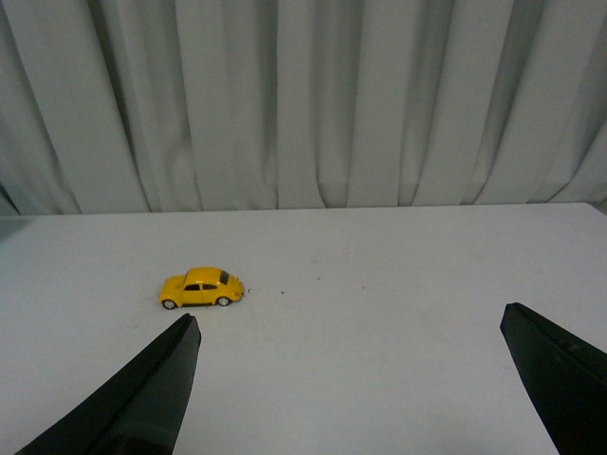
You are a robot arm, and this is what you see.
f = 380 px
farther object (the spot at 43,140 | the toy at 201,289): The spot at 43,140
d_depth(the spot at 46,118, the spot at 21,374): 15.1 cm
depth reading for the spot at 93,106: 56.0 cm
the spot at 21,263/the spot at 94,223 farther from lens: The spot at 94,223
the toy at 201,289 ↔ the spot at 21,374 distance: 20.7 cm
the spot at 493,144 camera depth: 62.3 cm
